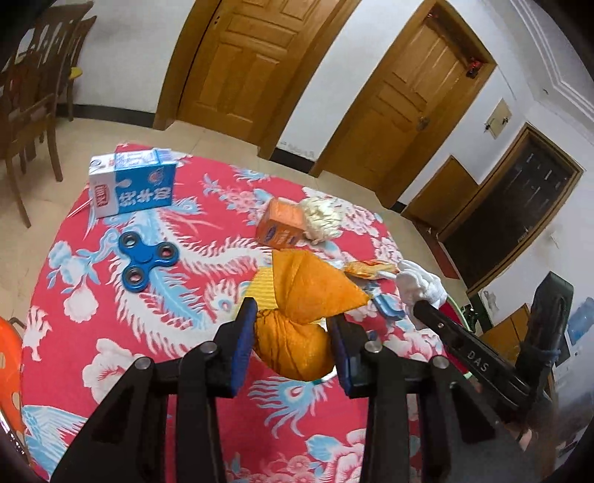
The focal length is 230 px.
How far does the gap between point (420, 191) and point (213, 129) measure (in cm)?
207.4

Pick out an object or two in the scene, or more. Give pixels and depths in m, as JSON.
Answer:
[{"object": "orange box", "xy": [280, 223], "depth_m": 0.267}, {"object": "blue fidget spinner", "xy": [147, 260], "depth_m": 0.190}, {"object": "white gloves", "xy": [421, 288], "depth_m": 0.191}, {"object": "red flowered tablecloth", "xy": [110, 335], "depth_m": 0.137}, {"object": "blue milk carton", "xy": [131, 184], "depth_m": 0.201}, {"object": "orange cloth bag", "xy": [297, 320], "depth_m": 0.106}]

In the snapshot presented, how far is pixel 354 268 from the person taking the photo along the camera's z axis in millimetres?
308

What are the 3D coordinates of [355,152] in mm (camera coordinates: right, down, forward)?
(572, -875, 1955)

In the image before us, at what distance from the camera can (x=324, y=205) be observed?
0.310m

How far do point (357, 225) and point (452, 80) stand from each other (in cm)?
226.7

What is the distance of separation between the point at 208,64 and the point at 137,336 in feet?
6.238

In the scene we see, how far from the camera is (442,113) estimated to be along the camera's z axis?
155.0 centimetres

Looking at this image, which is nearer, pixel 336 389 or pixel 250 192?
pixel 336 389

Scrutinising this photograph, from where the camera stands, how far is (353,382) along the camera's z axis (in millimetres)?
66

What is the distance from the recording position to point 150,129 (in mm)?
1306

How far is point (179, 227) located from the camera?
24.8 centimetres

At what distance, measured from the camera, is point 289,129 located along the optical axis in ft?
5.053

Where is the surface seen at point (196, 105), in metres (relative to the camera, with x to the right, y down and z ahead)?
(-0.797, -1.145, 1.487)

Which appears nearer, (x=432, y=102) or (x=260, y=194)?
(x=260, y=194)

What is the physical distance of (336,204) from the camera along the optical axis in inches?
18.22

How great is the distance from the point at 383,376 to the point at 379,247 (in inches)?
15.50

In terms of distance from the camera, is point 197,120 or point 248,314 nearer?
point 248,314
